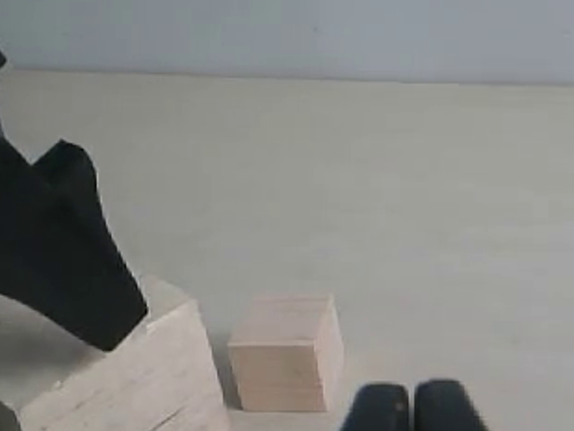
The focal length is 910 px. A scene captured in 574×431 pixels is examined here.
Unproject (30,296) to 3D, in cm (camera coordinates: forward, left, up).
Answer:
(31.9, 8.4, -2.7)

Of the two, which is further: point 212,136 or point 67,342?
point 212,136

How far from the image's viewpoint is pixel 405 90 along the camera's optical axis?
725 millimetres

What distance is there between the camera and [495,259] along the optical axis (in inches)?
19.53

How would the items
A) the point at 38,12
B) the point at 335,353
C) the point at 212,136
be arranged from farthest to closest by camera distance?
the point at 38,12, the point at 212,136, the point at 335,353

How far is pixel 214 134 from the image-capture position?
0.709 metres

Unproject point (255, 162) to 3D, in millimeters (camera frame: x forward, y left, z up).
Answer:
(653, 22, 37)

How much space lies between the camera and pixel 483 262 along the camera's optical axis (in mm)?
496

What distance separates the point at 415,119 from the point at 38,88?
37.0 cm

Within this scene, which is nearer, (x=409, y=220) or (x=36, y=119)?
(x=409, y=220)

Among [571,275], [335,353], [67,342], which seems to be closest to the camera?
[67,342]

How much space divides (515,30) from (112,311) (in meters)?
0.451

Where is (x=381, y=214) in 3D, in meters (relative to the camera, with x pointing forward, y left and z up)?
(0.561, -0.058, 0.001)

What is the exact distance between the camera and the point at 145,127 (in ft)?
2.433

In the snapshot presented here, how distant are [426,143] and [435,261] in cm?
14.9

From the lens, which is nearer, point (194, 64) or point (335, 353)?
point (335, 353)

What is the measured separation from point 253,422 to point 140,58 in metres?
0.506

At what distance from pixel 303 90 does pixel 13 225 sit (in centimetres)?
48.2

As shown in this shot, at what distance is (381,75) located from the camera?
0.754m

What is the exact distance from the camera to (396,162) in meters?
0.617

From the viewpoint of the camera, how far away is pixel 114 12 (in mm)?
837

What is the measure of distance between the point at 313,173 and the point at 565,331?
239mm

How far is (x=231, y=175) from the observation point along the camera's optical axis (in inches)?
25.24
